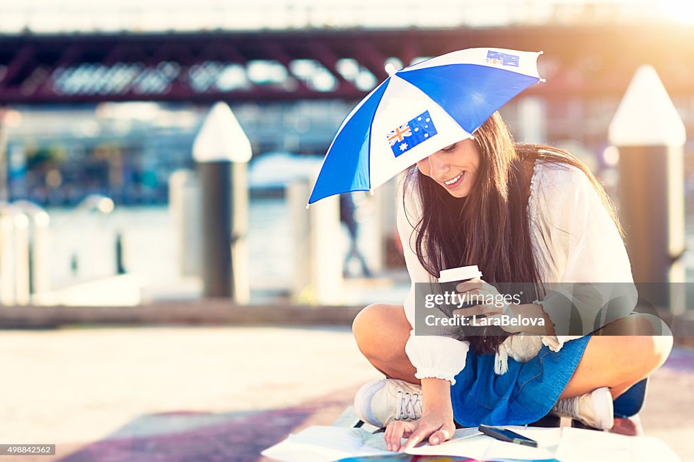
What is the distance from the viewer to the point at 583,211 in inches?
92.1

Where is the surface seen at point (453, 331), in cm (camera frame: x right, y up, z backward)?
(28, -26, -237)

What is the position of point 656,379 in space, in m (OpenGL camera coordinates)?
(1.42, -0.68, -4.15)

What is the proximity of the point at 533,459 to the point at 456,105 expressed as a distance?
871 mm

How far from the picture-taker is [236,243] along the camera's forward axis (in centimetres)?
680

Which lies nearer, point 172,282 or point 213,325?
point 213,325

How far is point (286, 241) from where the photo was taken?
84.6 ft

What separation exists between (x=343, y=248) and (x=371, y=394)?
1294 cm

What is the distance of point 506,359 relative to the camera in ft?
8.20

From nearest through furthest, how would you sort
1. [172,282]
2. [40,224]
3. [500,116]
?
1. [500,116]
2. [40,224]
3. [172,282]

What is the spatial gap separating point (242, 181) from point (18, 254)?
2555 millimetres

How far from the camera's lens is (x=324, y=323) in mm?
5965

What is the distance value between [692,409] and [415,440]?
1833mm

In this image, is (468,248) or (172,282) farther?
(172,282)

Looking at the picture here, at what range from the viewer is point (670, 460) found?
2.25 metres

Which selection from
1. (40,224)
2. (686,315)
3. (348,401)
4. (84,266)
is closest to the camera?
(348,401)

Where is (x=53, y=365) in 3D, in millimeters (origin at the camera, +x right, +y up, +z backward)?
(-1560, -715, -4812)

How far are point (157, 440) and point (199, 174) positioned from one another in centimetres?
404

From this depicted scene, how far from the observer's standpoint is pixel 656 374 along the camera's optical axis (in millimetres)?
4235

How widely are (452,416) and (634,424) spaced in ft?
2.38

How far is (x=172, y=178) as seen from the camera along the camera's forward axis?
1265 centimetres

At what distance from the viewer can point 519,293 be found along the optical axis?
2408 millimetres

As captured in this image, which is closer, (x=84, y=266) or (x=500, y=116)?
(x=500, y=116)
